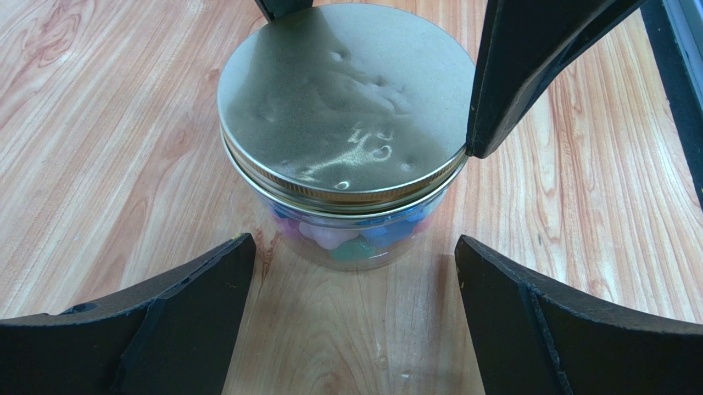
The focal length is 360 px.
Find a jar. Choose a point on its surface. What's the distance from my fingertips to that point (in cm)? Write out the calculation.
Where the fingertips would meet: at (354, 246), depth ≈ 14.9 cm
Jar: at (345, 84), depth ≈ 10.7 cm
Forward = object depth − fingertip depth = 10.7 − 14.9 = -4.2 cm
Right of the fingertips ≈ -0.3 cm
Down from the fingertips ≈ -5.4 cm
Straight-line distance = √(forward² + right² + down²) = √((-4.2)² + (-0.3)² + (-5.4)²) = 6.8 cm
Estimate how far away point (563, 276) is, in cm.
15.5
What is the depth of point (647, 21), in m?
0.255
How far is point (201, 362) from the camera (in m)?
0.099
